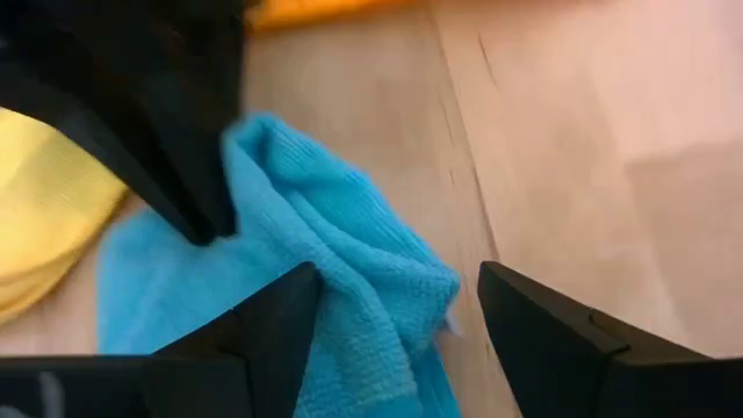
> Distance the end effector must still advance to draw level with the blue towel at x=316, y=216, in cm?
2.4 cm
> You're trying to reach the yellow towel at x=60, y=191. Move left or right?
left
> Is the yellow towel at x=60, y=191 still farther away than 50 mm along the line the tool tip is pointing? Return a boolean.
true
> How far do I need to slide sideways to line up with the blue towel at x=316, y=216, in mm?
29 mm left
